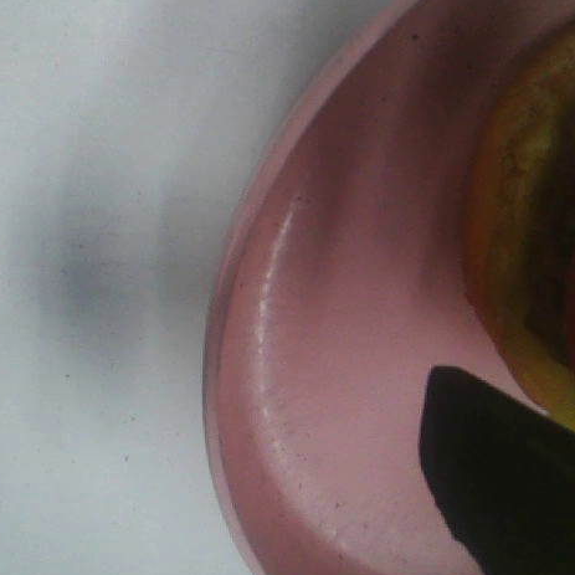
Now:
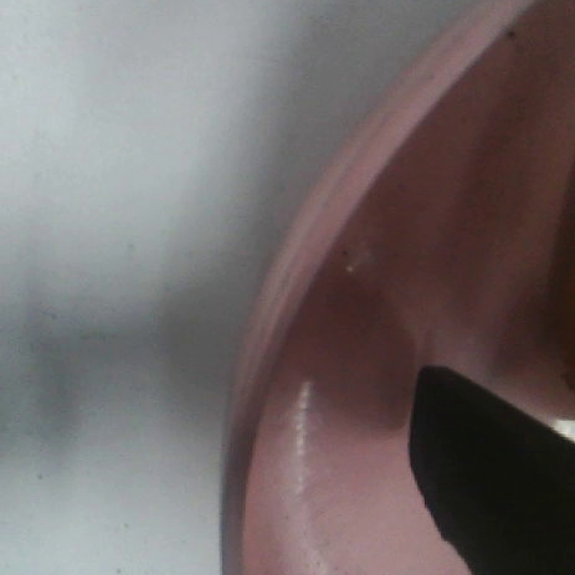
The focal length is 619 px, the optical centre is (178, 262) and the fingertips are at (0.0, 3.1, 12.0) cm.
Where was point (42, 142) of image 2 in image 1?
[75, 112]
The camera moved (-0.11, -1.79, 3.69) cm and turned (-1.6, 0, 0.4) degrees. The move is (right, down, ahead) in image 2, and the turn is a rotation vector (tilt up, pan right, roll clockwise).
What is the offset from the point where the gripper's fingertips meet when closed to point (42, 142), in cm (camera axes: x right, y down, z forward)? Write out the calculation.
Match in image 1: (75, 112)
Lens distortion: small
Corrected for the turn = (75, 112) rotated by (1.6, 0, -0.4) degrees = (73, 94)
Disparity in y = 94 − 142 = -48 px
Pixels from centre = 94 − 262 = -168 px
Depth = (focal length × move down − pixels from centre × move ahead) / disparity = (619 × (-1.79) − (-168) × 3.69) / (-48) = (-1108.01 − (-619.92)) / (-48) = -488.09 / (-48) = 10.2 cm
Right of the camera = (x − centre x) × depth / focal length = (42 − 178) × 10.2 / 619 = -2.2 cm
Down from the camera = (y − centre y) × depth / focal length = (142 − 262) × 10.2 / 619 = -2.0 cm
Offset = (right, down, depth) − fingertips = (-2.2, -2.0, 10.2) − (0.0, 3.1, 12.0) = (-2.2, -5.1, -1.8) cm
Between the fingers? no
